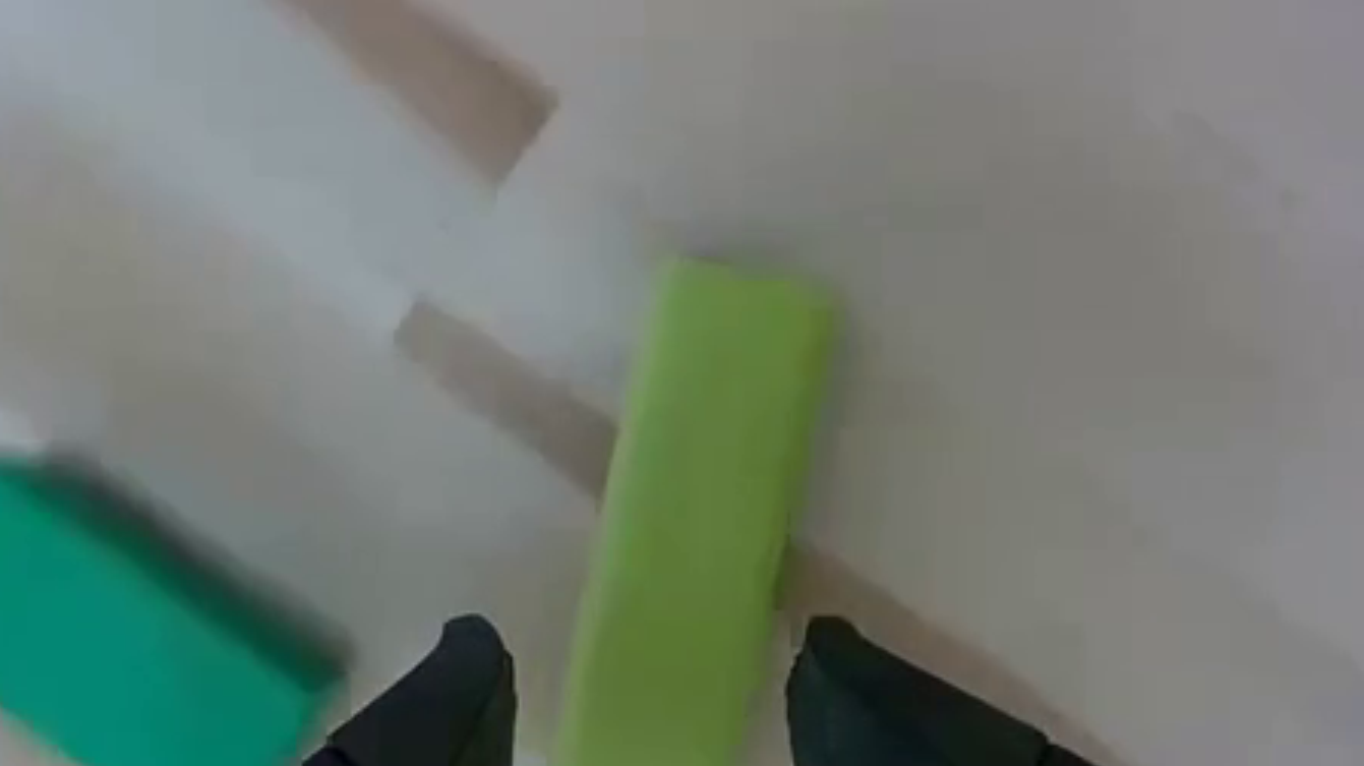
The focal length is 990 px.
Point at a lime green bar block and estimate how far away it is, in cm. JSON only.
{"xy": [712, 447], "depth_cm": 12.9}
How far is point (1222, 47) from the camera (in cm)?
13.3
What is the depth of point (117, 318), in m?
0.15
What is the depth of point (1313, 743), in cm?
13.3
